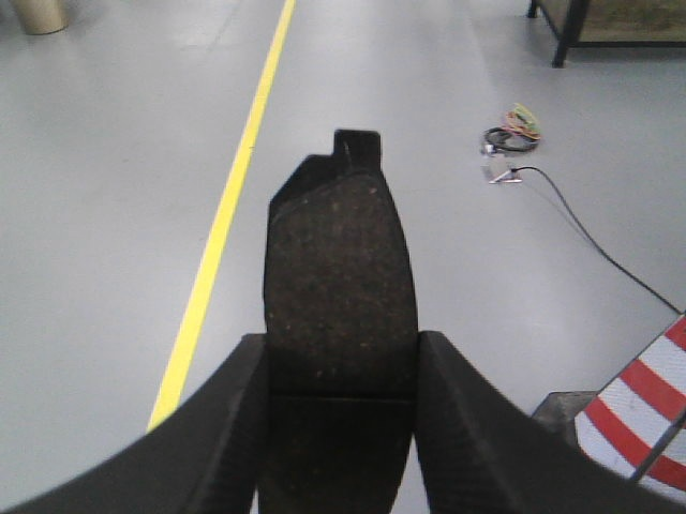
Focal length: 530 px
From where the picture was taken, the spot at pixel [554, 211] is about 178.6 centimetres away.
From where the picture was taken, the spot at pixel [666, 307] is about 147.4 centimetres away.
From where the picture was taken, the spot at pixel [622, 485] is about 6.9 centimetres away.
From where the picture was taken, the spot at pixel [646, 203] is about 181.0 centimetres away.
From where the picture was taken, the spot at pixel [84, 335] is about 142.0 centimetres away.
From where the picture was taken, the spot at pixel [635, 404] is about 92.8 centimetres away.
